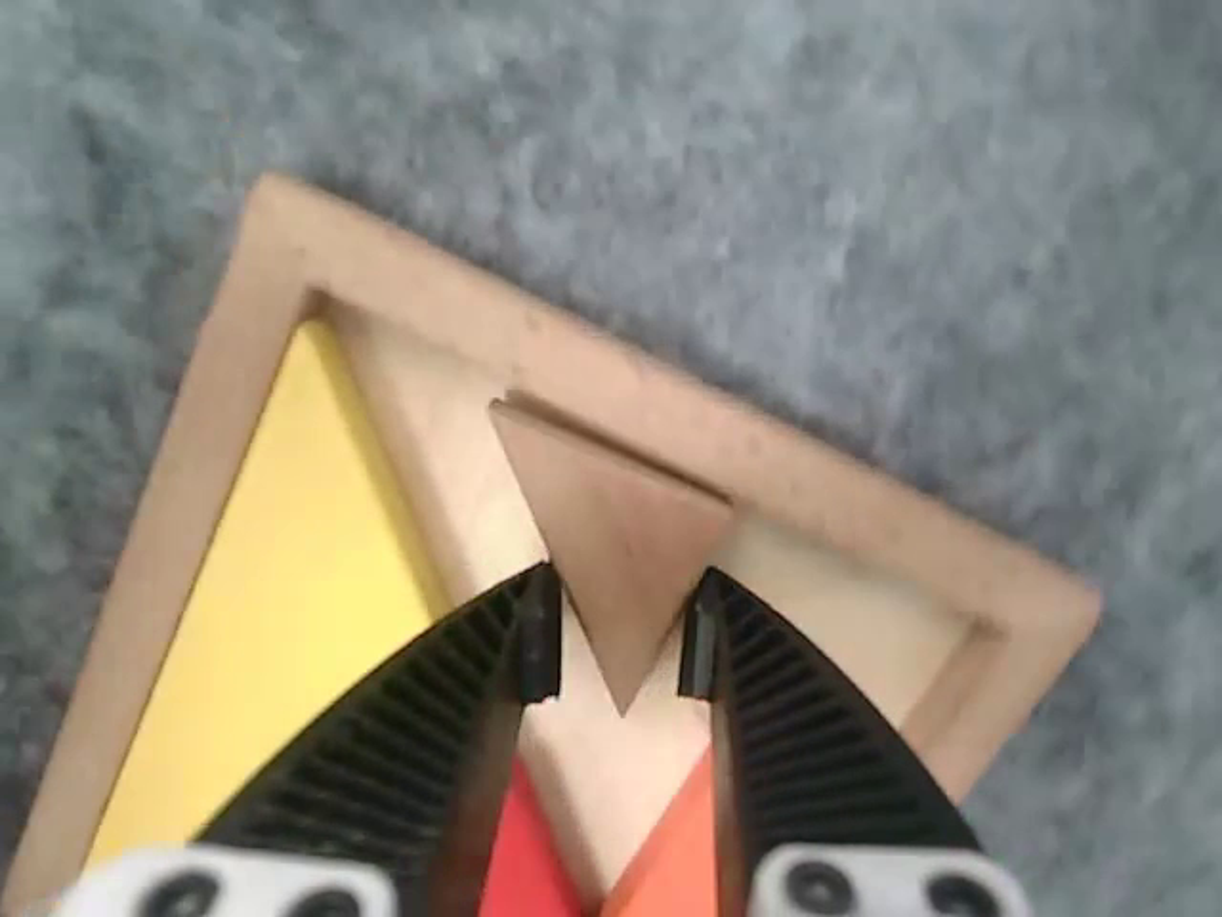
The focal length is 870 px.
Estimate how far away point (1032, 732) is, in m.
0.13
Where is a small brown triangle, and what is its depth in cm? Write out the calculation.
Location: (611, 526)
Endpoints: (554, 560), (710, 492)
Span in pixels = √((710 − 554)² + (560 − 492)²) = 170 px
Actual span ≈ 2.3 cm
Distance = focal length × actual span ÷ span in pixels = 870 × 2.3 ÷ 170 = 11.8 cm
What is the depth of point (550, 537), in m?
0.12
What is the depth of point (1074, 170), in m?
0.11
